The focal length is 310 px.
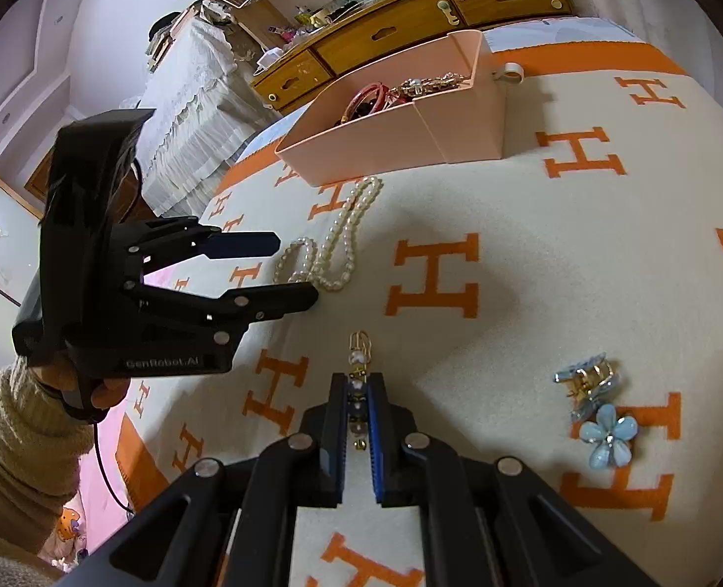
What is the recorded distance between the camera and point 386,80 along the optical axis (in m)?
0.244

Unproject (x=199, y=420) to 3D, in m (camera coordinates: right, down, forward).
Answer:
(-0.124, 0.097, 0.193)

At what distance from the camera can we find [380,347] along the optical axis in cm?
13.7

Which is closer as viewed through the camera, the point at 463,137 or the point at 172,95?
the point at 463,137

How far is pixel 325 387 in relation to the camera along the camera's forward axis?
0.144 m

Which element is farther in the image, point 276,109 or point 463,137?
point 276,109

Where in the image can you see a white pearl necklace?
[334,285]

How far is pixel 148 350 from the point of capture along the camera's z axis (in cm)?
10.0

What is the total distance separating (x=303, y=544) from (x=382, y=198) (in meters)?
0.204

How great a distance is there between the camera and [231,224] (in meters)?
0.337

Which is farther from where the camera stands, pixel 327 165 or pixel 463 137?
pixel 327 165

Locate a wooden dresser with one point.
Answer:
[404, 22]

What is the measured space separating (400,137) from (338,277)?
0.095 meters

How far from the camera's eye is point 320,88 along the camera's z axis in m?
0.935

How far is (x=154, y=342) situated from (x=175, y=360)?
0.039 feet

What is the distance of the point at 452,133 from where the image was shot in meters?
0.149

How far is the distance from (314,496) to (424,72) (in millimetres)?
308

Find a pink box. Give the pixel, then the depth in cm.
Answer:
(404, 130), 16.1 cm

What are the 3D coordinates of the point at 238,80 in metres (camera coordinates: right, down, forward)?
(-0.533, -0.945, 1.015)

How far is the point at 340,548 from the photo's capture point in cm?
9.6
